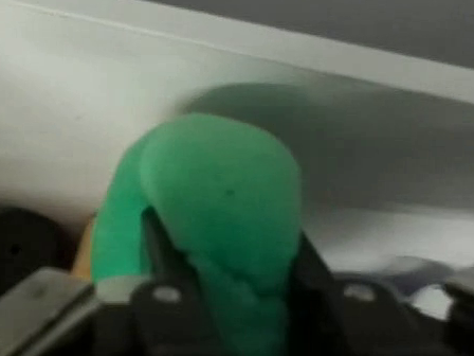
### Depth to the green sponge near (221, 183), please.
16.1 cm

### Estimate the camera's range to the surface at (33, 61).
19.6 cm

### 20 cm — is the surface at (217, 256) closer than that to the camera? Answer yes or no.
yes

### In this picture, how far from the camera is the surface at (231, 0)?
31.4 cm

